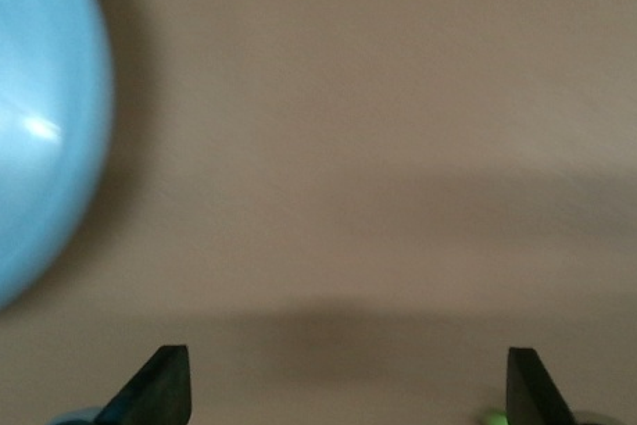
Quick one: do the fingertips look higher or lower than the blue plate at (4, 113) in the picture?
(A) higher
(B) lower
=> B
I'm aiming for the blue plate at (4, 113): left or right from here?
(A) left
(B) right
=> A
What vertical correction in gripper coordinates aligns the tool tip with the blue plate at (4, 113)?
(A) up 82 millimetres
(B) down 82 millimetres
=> A
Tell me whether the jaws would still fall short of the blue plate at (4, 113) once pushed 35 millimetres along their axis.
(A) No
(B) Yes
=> B
